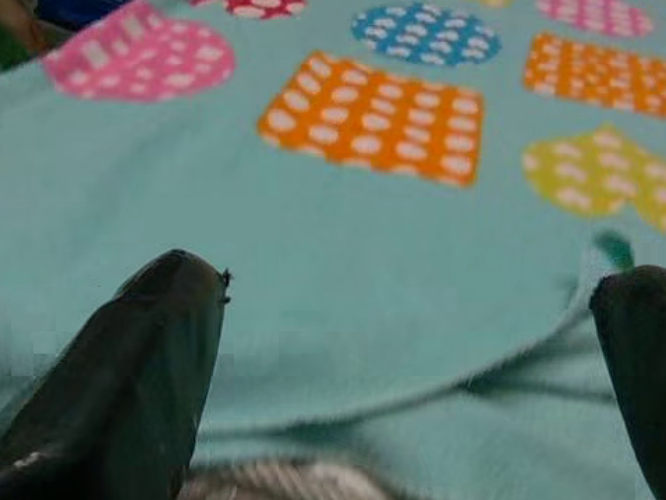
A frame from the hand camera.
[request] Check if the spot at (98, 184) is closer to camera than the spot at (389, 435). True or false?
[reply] false
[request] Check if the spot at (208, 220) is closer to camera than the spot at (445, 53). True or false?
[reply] true
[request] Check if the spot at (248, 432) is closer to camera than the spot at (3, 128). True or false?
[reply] true
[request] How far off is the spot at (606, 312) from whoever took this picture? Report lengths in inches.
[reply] 3.8
